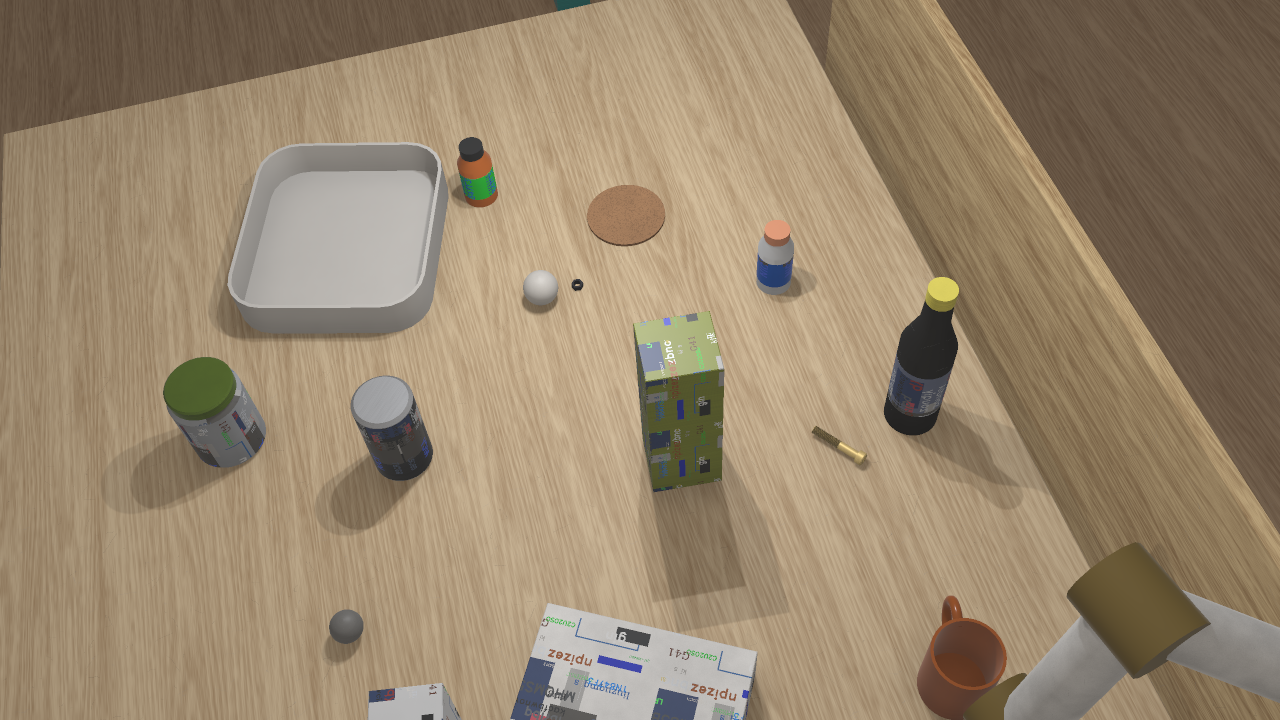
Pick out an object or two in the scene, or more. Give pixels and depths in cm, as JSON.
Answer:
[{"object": "bin", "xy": [341, 238], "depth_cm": 156.2}, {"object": "jar", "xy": [214, 412], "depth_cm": 129.7}]

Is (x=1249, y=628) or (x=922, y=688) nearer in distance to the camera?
(x=1249, y=628)

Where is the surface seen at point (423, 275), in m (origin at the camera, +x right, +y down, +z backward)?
(-0.259, -0.101, -1.460)

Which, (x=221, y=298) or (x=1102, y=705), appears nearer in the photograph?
(x=1102, y=705)

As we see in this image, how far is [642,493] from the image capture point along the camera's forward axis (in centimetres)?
134.1

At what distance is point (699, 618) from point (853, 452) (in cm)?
25.5

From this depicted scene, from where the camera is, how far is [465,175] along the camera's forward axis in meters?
1.539

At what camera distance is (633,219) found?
61.32 inches

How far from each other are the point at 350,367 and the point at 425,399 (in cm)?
10.6

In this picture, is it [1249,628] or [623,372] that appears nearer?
[1249,628]

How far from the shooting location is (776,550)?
1296mm

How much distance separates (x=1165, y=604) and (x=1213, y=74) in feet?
7.509

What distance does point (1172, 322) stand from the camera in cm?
240.8

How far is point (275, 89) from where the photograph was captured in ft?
5.666

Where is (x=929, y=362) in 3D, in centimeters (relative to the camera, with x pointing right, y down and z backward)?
(29.7, 0.3, -125.0)

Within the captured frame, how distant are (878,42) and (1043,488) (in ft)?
2.540

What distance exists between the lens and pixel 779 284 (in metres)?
1.469

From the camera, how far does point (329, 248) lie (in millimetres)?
1554
